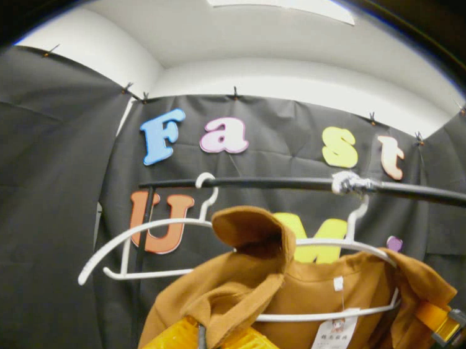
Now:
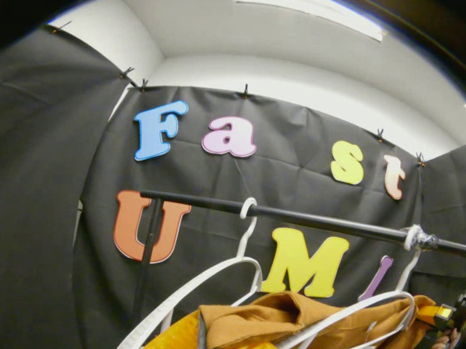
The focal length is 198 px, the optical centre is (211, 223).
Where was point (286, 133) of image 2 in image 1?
[275, 126]
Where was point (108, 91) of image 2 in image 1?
[113, 106]
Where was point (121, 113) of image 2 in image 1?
[128, 124]
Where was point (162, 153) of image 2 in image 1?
[166, 157]
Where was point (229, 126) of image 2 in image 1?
[222, 126]
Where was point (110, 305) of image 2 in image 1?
[128, 298]
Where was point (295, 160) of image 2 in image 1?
[286, 150]
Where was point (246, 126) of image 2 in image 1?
[238, 125]
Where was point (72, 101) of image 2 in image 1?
[82, 118]
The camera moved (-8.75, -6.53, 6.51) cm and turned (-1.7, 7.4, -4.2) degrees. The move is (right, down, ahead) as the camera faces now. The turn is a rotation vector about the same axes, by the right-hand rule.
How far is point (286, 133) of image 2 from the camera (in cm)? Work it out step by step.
Same point in image 1: (275, 126)
Lens distortion: too large to triangulate
Depth ≈ 72.5 cm
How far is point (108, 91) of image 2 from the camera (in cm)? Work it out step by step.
Same point in image 1: (113, 106)
Lens distortion: too large to triangulate
Depth ≈ 68.5 cm
